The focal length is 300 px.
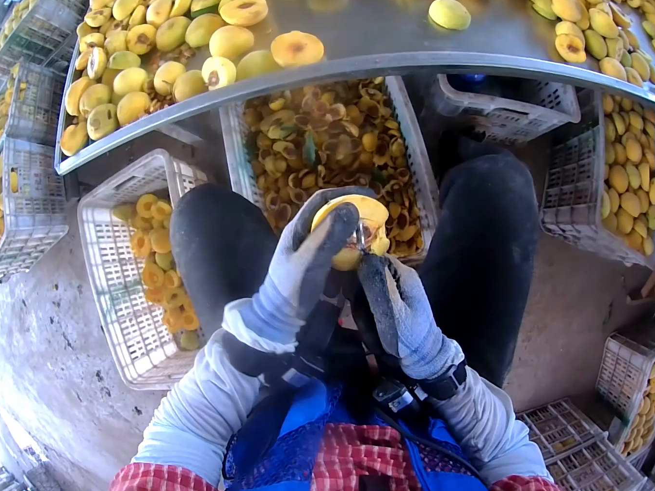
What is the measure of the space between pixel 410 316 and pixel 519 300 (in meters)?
0.168

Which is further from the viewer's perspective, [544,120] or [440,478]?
[544,120]

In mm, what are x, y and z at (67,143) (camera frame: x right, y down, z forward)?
(-475, -195, 367)

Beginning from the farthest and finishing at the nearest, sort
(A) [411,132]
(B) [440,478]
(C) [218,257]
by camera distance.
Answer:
(A) [411,132], (C) [218,257], (B) [440,478]

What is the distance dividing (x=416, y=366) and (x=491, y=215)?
0.177 meters

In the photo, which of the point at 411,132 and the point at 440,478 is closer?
the point at 440,478

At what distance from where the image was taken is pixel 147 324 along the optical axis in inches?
29.31

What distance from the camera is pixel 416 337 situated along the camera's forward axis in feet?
0.802

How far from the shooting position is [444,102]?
0.537m

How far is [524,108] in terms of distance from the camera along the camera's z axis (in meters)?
0.467

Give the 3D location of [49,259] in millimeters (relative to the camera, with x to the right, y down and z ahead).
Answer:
(-1305, 51, 937)

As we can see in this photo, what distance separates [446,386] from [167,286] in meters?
0.774

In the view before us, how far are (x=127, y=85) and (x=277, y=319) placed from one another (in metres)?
0.461

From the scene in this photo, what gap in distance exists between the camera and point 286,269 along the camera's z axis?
0.788 feet

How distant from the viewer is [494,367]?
304mm

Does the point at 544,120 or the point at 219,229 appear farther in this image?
the point at 544,120

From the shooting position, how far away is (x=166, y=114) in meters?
0.358

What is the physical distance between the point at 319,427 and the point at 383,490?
0.257 ft

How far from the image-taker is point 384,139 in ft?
1.828

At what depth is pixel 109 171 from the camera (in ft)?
2.897

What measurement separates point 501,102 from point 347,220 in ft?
1.629

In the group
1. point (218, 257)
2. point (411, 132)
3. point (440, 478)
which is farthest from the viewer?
point (411, 132)

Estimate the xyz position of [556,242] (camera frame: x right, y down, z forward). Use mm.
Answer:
(687, -16, 698)
